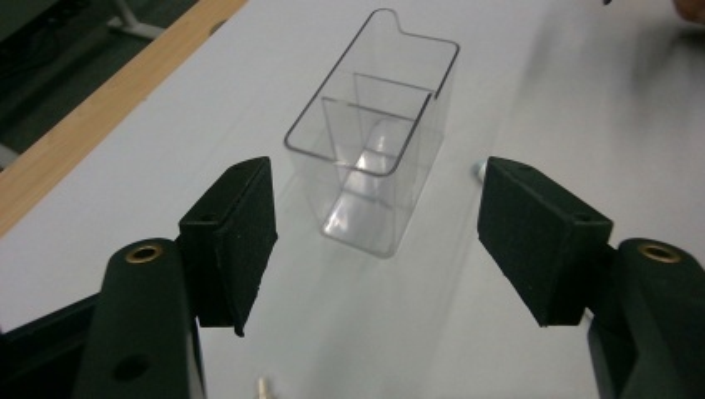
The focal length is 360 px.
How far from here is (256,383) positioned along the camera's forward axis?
22.3 centimetres

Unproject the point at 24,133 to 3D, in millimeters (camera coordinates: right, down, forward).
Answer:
(-1227, -247, 1339)

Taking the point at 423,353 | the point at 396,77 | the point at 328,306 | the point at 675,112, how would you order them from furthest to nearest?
the point at 675,112 > the point at 396,77 > the point at 328,306 > the point at 423,353

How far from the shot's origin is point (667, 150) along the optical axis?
28.0cm

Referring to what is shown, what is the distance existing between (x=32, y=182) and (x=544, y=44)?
52.6 centimetres

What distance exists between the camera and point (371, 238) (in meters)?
0.25

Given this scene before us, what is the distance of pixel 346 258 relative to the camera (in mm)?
260

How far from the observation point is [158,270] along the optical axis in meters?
0.07

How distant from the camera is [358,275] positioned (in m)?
0.25

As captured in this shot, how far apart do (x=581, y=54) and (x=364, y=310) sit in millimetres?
319

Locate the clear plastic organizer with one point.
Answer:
[374, 158]

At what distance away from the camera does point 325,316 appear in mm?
240

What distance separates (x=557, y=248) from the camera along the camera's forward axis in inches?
3.05

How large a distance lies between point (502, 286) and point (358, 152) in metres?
0.14

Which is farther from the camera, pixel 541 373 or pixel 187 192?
pixel 187 192

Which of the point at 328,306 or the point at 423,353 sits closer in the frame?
the point at 423,353

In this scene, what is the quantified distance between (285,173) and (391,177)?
15.3cm

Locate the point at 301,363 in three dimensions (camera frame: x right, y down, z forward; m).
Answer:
(-0.032, 0.103, 0.226)
